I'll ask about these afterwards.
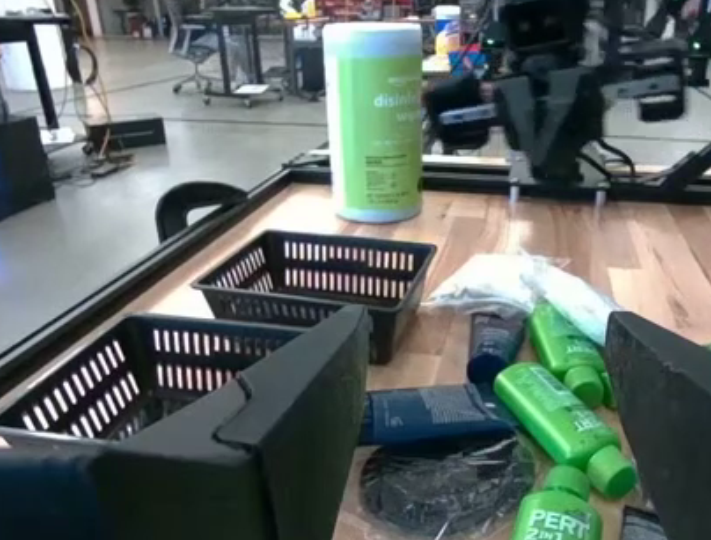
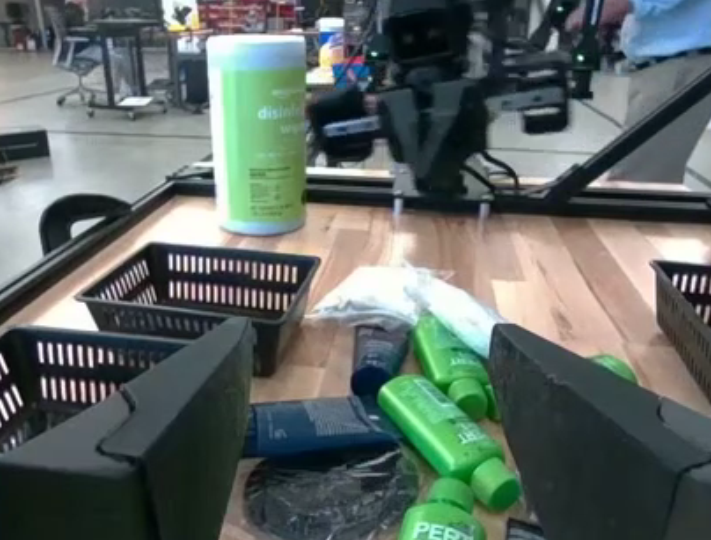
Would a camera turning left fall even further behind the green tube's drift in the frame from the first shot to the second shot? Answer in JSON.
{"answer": "no"}
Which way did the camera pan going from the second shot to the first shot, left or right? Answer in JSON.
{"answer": "left"}
